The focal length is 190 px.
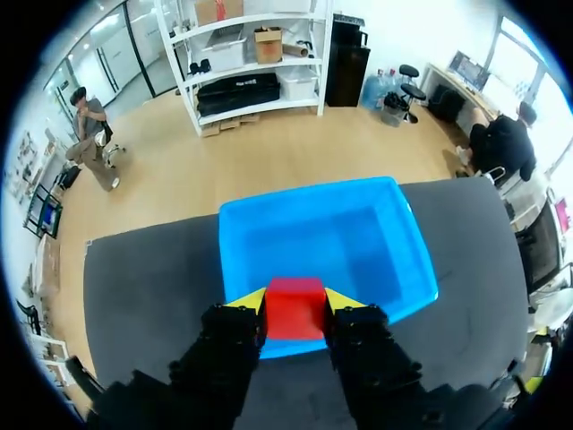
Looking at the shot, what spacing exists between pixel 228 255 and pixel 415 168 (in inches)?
63.09

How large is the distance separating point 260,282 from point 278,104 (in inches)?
60.69

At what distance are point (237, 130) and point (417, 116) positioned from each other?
208.3 centimetres

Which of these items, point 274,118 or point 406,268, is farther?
point 274,118

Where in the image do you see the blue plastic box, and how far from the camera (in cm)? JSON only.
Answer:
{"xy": [312, 193], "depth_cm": 21.3}

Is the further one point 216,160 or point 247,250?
point 216,160

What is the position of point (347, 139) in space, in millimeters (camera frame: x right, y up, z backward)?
(425, 644, -1385)

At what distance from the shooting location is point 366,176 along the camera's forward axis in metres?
1.226

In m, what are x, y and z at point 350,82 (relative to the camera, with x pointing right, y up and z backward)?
(0.507, 1.248, -1.341)

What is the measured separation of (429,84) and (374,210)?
8.523 feet

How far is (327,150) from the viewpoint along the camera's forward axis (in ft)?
4.335

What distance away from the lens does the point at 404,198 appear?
212 mm

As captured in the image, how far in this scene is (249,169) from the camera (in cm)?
123.1

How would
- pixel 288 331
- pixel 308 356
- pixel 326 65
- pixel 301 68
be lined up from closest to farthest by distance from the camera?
1. pixel 288 331
2. pixel 308 356
3. pixel 326 65
4. pixel 301 68

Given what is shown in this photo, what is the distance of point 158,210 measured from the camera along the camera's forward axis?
109.1 cm

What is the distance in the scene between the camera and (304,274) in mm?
238

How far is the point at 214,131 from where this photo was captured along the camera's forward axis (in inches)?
54.33

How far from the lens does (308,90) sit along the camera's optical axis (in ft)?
4.278
